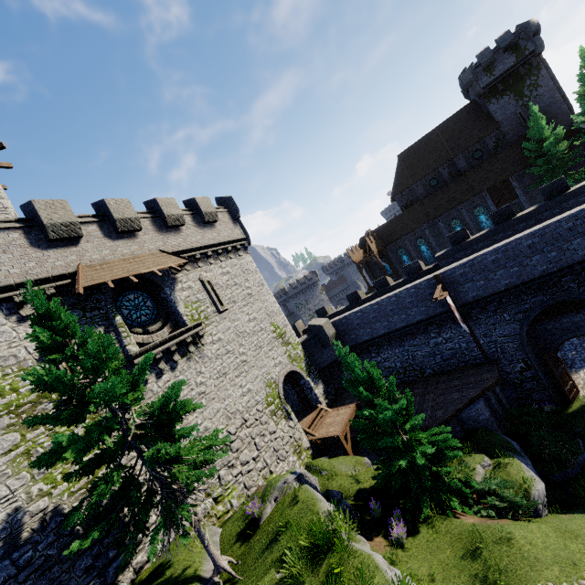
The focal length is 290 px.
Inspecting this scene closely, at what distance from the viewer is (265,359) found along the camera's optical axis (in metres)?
19.5

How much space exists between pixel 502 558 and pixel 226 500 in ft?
33.5

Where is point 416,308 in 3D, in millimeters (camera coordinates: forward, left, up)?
(21125, -8945, -1155)

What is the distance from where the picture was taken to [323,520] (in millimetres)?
8977

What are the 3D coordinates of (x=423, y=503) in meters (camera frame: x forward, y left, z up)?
(11.52, -5.17, -8.30)

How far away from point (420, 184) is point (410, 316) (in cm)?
3007

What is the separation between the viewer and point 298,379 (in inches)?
858

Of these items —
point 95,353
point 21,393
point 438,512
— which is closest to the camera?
point 95,353

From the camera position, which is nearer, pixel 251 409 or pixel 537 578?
pixel 537 578

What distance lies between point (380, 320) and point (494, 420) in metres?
9.21

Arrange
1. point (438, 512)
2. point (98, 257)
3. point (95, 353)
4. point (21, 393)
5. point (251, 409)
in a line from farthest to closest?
point (251, 409)
point (98, 257)
point (438, 512)
point (21, 393)
point (95, 353)

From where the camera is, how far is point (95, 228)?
14.4 m

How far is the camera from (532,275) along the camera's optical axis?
56.8ft

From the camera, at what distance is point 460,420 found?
17.3m

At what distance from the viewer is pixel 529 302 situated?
18.1 m

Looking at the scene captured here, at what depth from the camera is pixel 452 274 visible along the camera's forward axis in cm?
1941

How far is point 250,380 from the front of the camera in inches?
705

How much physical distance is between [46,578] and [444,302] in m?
22.5

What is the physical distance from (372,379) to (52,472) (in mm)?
12532

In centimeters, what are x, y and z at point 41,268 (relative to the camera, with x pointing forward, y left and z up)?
(1204, 1033, 100)

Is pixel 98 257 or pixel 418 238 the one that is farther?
pixel 418 238

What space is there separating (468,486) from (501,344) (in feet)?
35.2

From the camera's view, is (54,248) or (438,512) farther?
(54,248)
